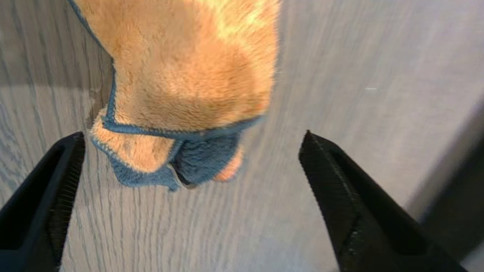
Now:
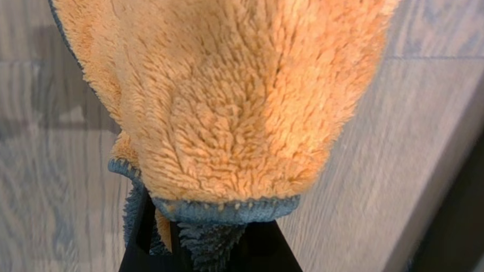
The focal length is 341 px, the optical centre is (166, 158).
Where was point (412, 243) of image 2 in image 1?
[432, 191]
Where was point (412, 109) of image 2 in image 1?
[463, 34]
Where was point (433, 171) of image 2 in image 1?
[473, 111]
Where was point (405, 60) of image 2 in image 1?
out of view
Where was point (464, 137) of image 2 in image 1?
out of view
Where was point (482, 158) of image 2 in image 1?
out of view
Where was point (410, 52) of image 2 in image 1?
out of view
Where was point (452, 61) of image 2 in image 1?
out of view
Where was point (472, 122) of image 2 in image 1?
out of view
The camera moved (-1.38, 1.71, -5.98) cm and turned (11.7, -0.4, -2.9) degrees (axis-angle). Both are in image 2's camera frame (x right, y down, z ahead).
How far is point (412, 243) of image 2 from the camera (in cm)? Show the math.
Same point in image 1: (432, 191)
Lens distortion: too large to triangulate
Depth ≈ 37.3 cm
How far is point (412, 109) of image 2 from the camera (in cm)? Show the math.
Same point in image 1: (463, 34)
Lens distortion: too large to triangulate
Depth ≈ 28.0 cm
